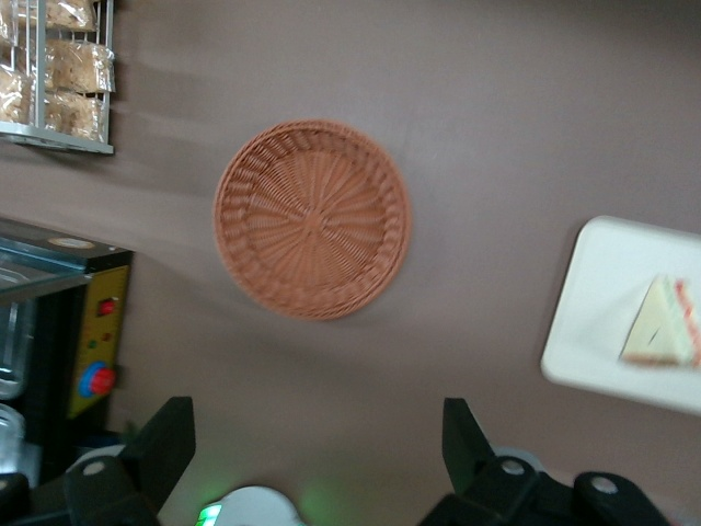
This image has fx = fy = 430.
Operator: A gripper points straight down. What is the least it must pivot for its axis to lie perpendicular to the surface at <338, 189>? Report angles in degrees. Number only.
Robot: 2
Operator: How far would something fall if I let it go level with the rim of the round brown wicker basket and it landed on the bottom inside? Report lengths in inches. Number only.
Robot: 1.7
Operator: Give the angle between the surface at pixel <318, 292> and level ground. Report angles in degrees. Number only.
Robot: 33
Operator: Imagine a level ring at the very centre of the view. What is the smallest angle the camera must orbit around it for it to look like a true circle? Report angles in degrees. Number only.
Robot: 8
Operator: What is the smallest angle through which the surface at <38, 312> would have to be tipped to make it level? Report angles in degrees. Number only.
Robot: 4
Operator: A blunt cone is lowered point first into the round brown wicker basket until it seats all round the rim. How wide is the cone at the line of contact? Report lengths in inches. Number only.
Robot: 10.9
